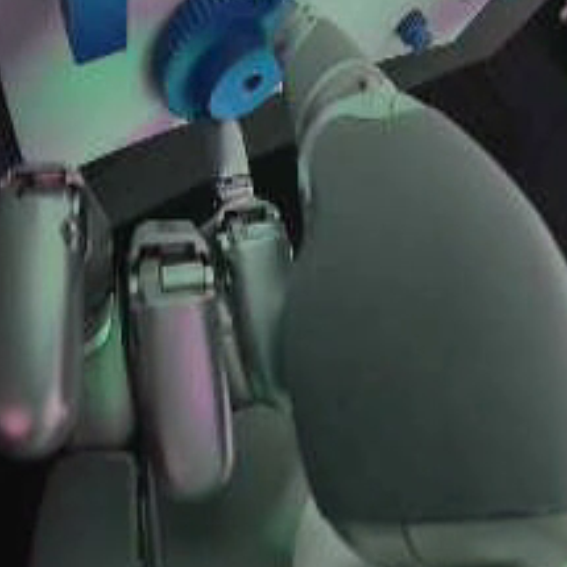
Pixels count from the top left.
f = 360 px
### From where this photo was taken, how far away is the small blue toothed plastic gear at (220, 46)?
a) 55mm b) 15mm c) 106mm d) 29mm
c

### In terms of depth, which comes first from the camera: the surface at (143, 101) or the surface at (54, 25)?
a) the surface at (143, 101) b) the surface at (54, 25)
b

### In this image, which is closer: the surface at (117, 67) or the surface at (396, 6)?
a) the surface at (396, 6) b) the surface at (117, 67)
b

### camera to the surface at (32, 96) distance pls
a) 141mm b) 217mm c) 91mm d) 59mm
c

